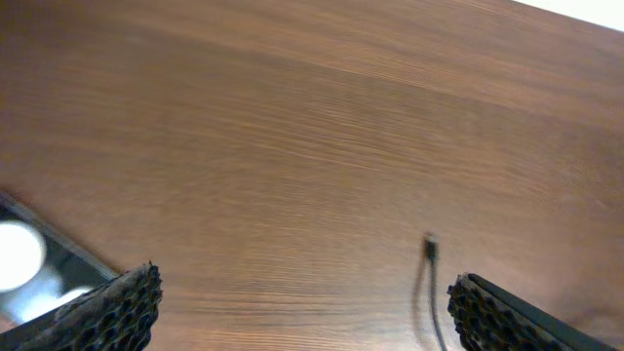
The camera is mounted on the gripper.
In this image, is the phone near (51, 271) less than 0.1 m from the tips of the fingers?
[A] Yes
[B] No
Answer: [B]
